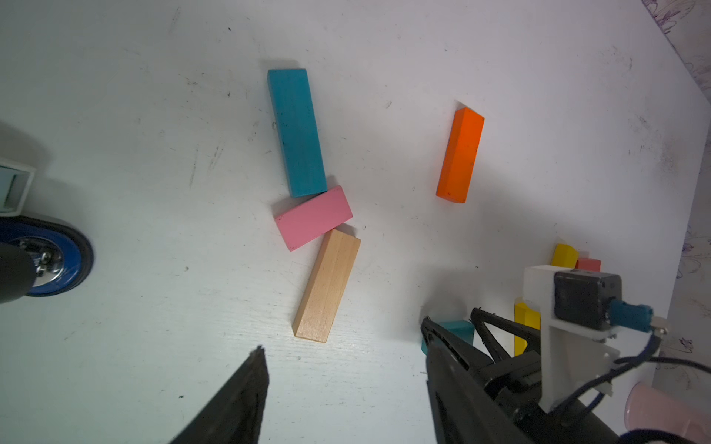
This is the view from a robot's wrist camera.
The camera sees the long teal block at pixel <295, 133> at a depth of 7.5 inches.
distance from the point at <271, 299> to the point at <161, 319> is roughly 3.0 inches
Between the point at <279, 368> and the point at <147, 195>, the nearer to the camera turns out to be the point at <147, 195>.
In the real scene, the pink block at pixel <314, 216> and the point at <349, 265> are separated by 2.0 inches, point to point.
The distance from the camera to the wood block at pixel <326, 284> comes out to 8.2 inches.
